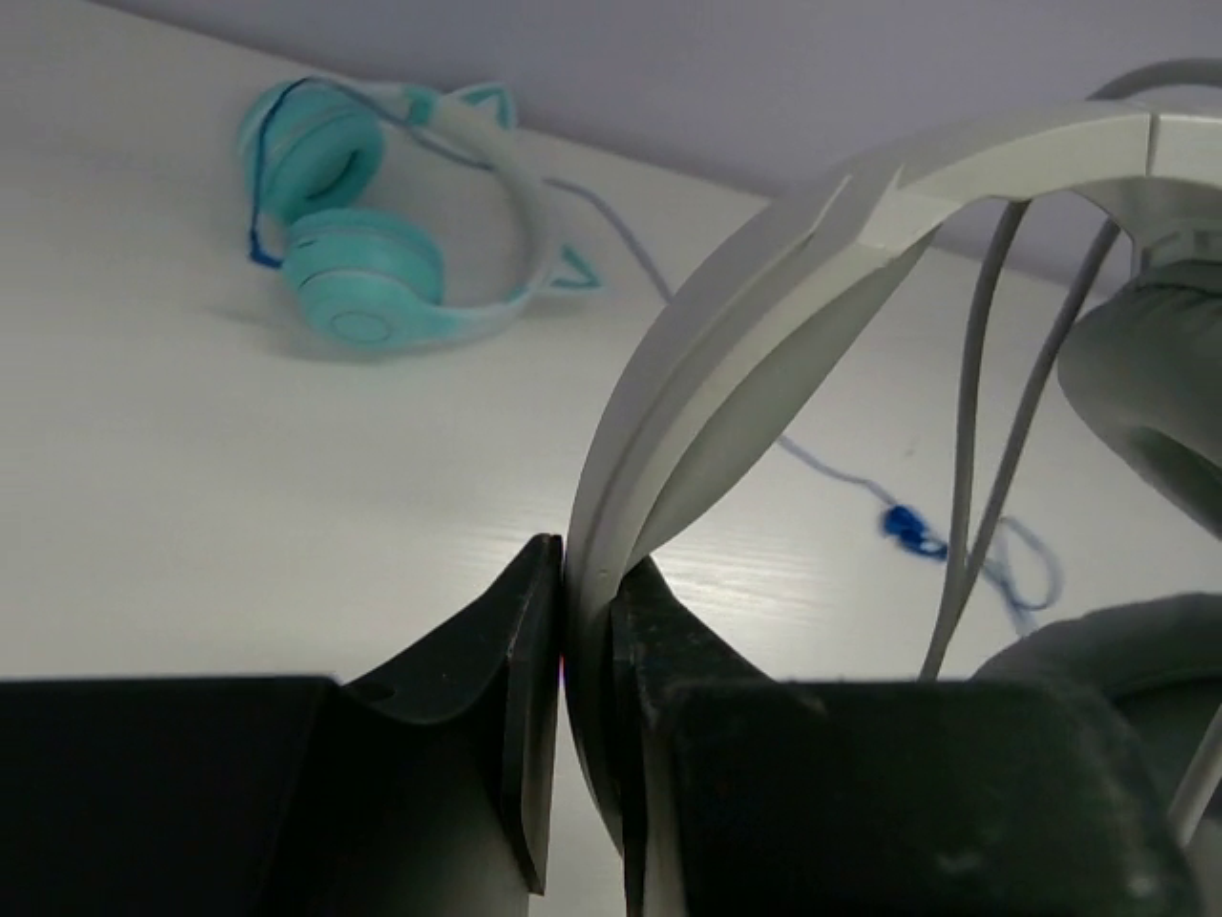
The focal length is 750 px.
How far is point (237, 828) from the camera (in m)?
0.032
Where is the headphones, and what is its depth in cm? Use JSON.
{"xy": [363, 268], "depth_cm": 39.3}
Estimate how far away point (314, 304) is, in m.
0.400
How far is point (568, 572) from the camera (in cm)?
11.8
